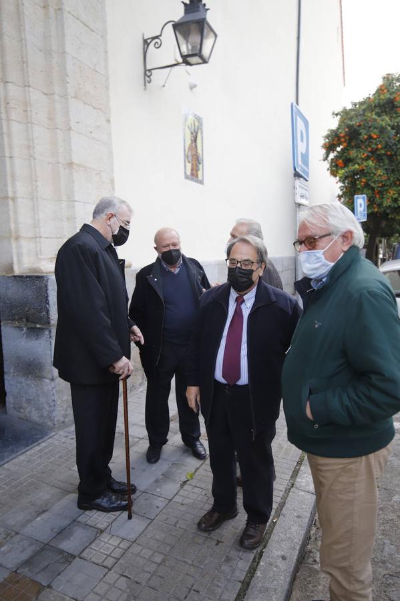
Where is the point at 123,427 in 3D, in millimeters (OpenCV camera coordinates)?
(-713, 1175, 3947)

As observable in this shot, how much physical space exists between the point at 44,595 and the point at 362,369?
185 centimetres

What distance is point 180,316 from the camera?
3328 mm

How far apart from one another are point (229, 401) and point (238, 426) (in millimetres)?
153

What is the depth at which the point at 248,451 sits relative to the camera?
2.41m

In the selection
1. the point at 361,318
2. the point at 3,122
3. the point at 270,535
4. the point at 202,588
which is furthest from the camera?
the point at 3,122

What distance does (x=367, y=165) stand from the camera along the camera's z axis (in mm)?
11539

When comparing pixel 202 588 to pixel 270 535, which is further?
pixel 270 535

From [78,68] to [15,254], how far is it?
5.92ft

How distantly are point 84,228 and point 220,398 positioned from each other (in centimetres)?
130

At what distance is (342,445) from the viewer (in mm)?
1690

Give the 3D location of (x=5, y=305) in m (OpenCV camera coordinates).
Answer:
(-1.75, 0.05, 3.84)

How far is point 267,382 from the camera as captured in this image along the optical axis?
91.9 inches

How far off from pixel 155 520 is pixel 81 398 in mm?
883

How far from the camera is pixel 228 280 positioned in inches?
92.8

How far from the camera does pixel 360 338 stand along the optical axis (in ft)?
5.06

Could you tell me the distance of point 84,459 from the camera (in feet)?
8.63

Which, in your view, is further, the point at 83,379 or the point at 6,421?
the point at 6,421

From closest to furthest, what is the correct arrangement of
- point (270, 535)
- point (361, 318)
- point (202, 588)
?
1. point (361, 318)
2. point (202, 588)
3. point (270, 535)

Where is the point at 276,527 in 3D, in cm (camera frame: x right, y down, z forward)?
(46, 139, 259)

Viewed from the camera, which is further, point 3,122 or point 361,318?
point 3,122

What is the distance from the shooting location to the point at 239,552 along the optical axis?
236 centimetres

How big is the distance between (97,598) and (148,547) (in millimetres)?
403
